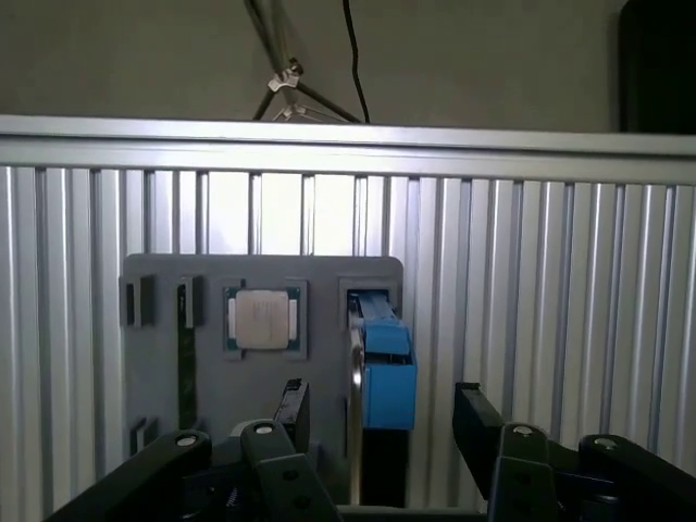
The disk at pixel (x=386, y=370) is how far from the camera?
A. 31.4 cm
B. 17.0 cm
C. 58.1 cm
B
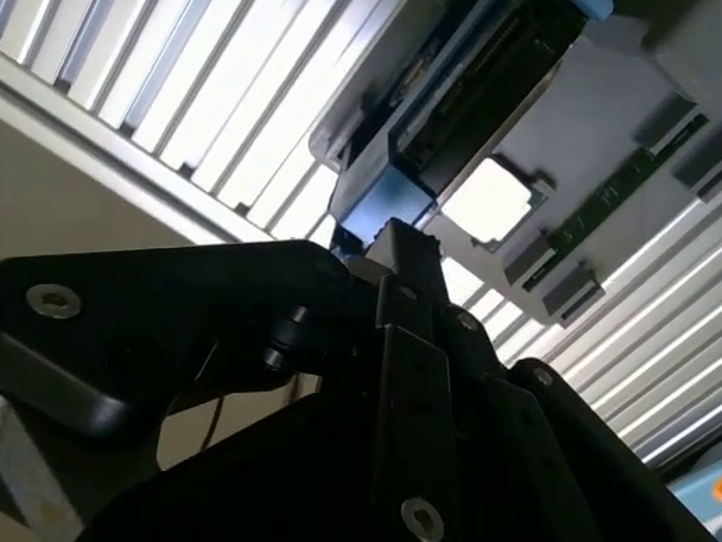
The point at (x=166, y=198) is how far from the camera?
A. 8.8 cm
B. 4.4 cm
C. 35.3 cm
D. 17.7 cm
C
